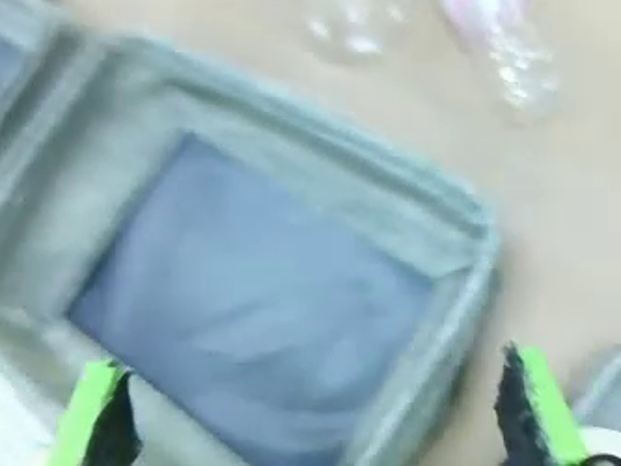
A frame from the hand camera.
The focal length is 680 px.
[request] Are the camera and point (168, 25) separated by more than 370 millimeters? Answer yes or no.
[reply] yes
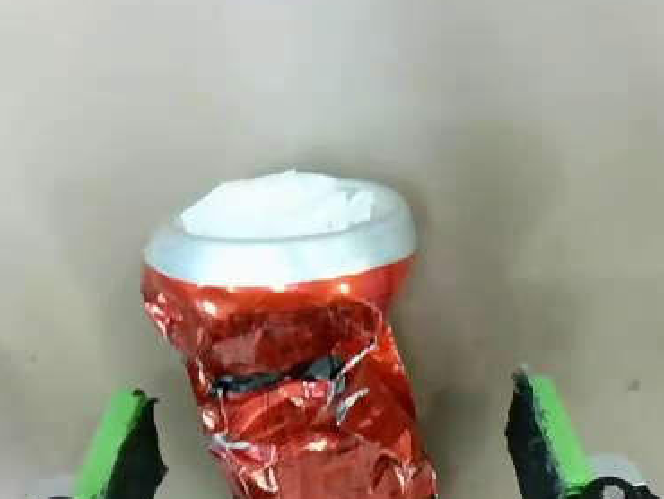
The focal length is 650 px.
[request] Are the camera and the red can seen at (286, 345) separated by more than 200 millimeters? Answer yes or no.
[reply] no
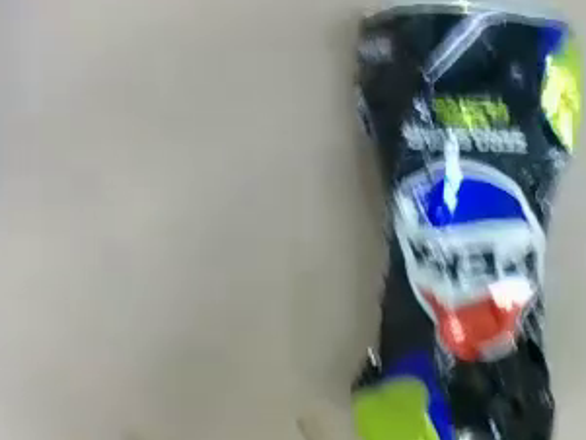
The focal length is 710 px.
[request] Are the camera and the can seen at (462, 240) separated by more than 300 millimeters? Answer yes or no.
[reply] no
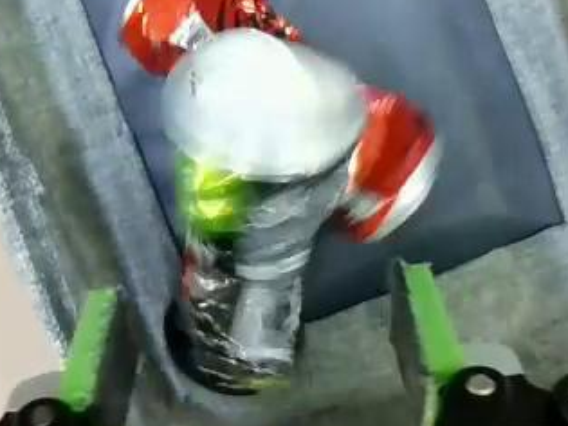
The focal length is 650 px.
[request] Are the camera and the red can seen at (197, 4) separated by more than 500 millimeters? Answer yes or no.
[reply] no
